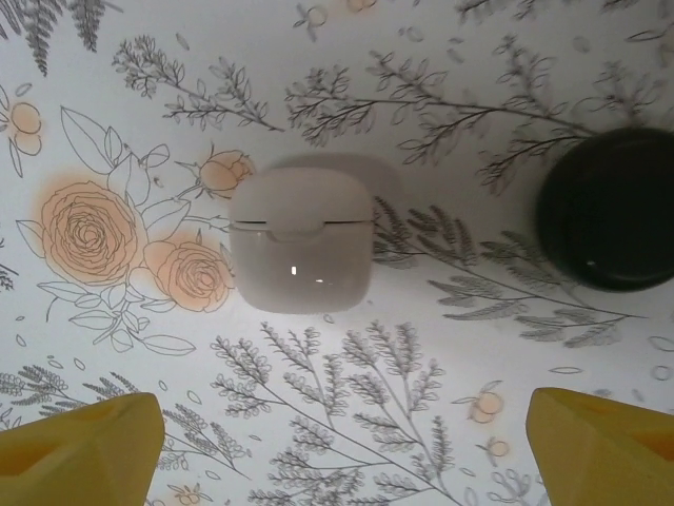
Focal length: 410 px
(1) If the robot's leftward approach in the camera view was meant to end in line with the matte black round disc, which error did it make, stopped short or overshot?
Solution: overshot
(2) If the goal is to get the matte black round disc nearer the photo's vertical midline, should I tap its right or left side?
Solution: right
